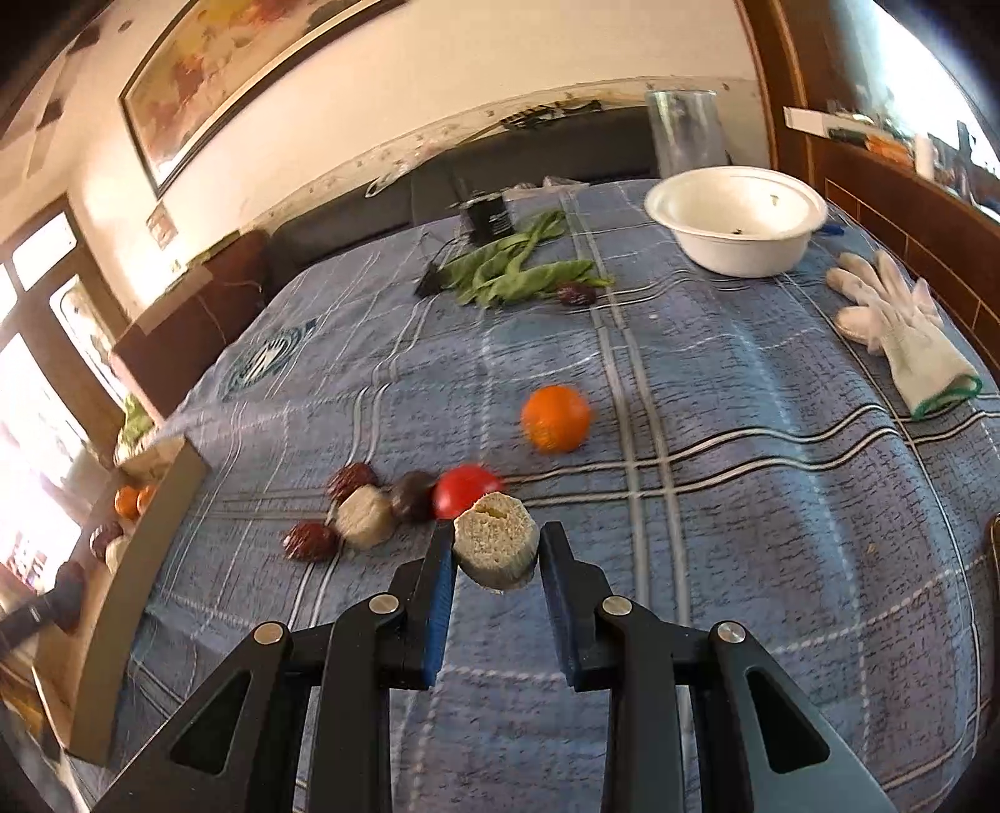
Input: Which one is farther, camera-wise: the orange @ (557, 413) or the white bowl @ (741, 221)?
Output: white bowl
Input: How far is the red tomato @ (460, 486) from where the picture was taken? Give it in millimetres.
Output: 152
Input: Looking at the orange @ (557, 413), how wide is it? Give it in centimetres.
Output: 3.1
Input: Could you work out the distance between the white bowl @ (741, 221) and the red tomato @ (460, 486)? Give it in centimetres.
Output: 32.3
